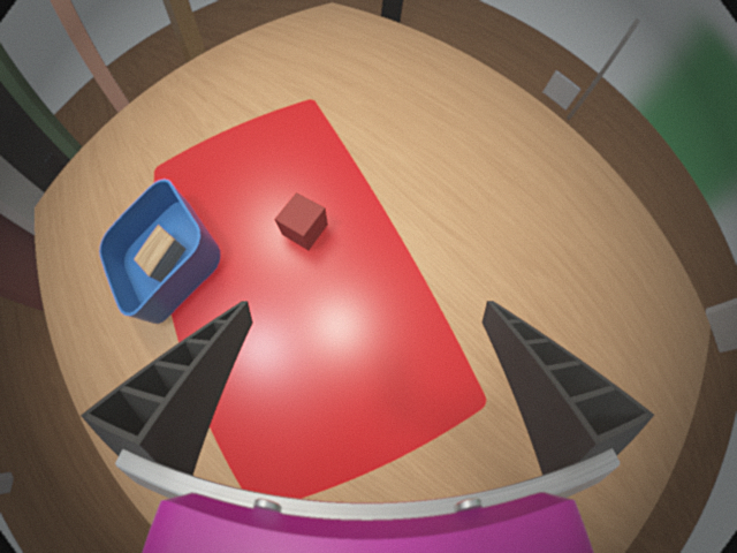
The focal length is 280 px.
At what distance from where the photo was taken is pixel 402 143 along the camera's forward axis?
1.225ft

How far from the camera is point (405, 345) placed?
0.288 metres

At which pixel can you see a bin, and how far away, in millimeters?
(131, 239), 291 millimeters

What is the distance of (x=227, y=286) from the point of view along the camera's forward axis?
0.966ft

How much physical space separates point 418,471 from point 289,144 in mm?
451

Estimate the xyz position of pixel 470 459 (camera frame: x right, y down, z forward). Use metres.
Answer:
(0.115, 0.206, 0.252)

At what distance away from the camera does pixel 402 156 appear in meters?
0.365

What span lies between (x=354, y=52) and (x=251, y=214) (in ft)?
1.428

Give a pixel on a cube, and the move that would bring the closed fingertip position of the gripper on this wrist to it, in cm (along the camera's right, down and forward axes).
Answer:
(302, 220), offset (-6.9, -7.4, 16.7)

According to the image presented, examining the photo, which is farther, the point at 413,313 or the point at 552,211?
the point at 552,211

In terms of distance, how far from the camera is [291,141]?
363 mm

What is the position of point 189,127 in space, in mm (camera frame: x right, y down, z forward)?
(-317, -264, 371)

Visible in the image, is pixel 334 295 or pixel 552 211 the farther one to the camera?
pixel 552 211

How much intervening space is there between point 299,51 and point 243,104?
209mm

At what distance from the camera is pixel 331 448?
9.83 inches

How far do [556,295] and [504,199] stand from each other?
6.04 inches

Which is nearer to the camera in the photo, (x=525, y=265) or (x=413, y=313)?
(x=413, y=313)

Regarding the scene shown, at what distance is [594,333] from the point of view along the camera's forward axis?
0.999ft

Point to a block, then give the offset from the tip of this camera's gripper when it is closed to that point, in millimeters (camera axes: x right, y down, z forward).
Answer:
[159, 254], offset (-247, -42, 151)

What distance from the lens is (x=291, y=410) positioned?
26.0cm
